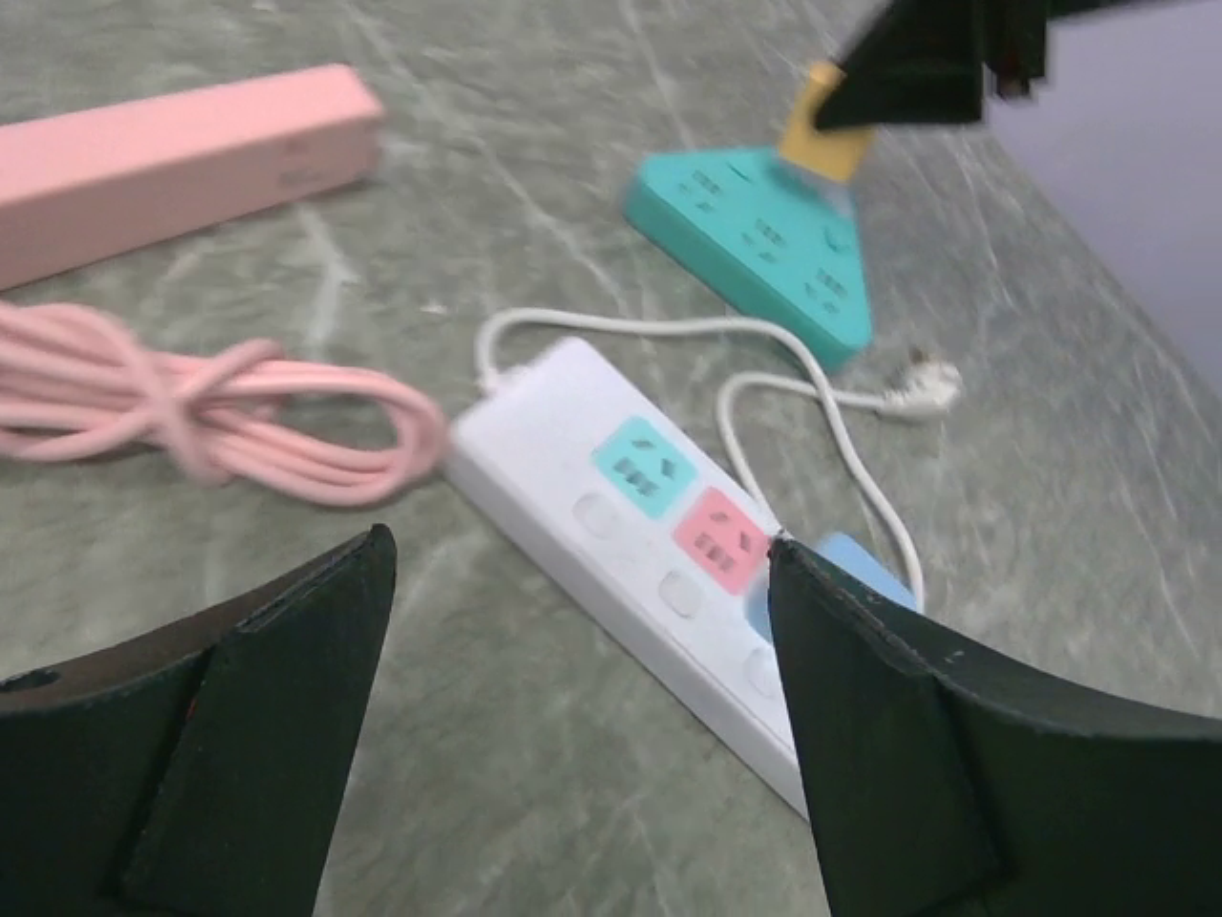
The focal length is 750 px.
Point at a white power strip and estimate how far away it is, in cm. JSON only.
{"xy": [652, 535], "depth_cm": 27.8}
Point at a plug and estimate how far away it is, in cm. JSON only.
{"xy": [825, 153], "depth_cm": 37.8}
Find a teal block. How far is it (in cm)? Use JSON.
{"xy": [764, 239], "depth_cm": 39.4}
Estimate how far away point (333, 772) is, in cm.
11.9
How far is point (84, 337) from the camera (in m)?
0.21
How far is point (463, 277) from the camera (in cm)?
34.1
